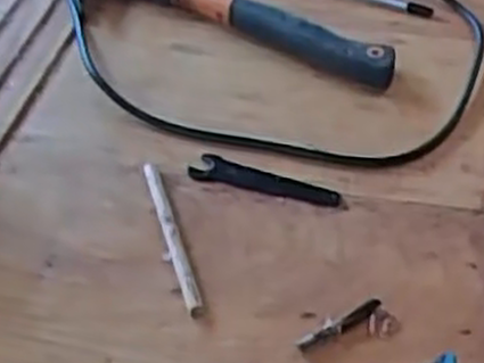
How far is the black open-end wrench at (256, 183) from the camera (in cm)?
66.5
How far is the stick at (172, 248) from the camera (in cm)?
61.6
